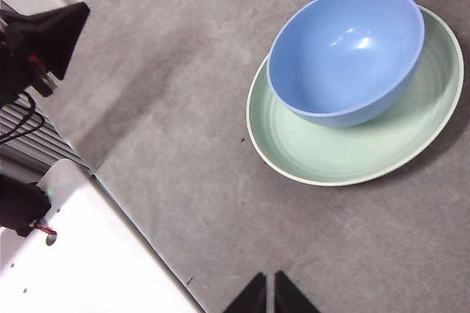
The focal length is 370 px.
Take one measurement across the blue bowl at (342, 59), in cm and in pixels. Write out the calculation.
True span ≈ 13.3 cm
Edge pixels: (268, 63), (417, 63)
Span in the image = 417 - 268 = 149 px
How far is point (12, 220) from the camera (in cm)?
45.9
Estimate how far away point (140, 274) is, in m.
0.40
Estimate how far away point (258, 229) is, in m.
0.36
